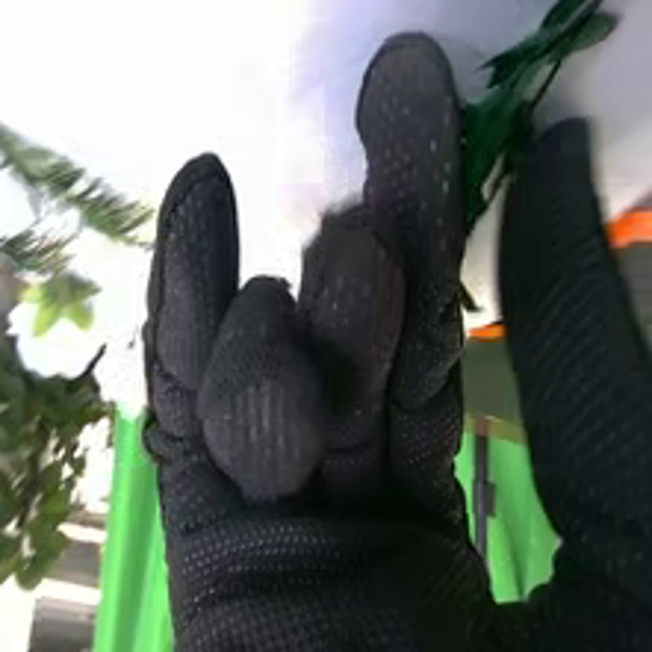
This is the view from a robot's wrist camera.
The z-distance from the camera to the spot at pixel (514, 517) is 128 cm.
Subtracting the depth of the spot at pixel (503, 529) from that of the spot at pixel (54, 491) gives 116 cm.
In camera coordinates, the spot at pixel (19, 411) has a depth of 225 cm.
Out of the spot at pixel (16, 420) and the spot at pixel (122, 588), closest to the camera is the spot at pixel (122, 588).
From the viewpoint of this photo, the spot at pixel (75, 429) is 247 cm away.
